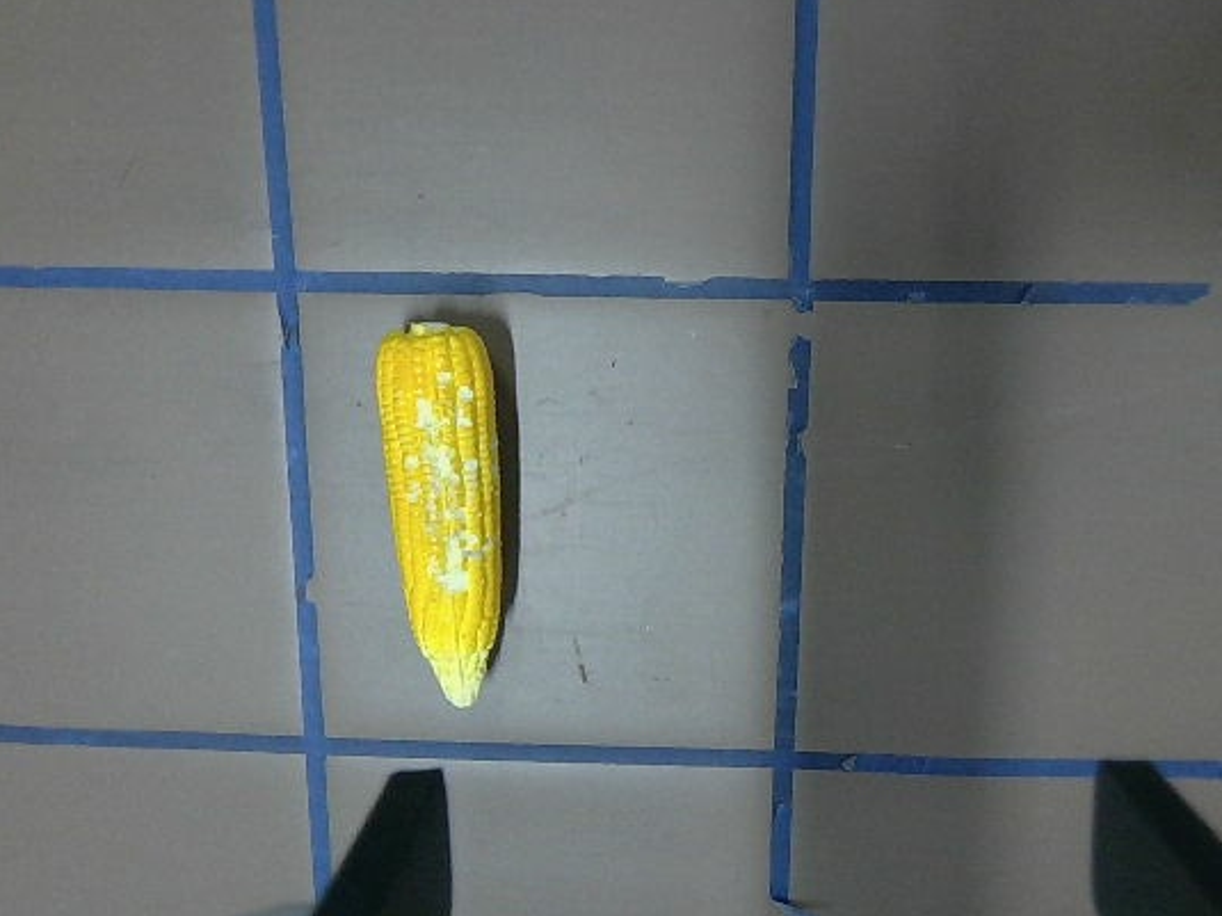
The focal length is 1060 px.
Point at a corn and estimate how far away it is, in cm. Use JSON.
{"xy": [432, 373], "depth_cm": 45.0}
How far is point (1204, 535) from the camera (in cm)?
50.3
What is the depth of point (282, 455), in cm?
50.8
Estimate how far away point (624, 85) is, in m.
0.466
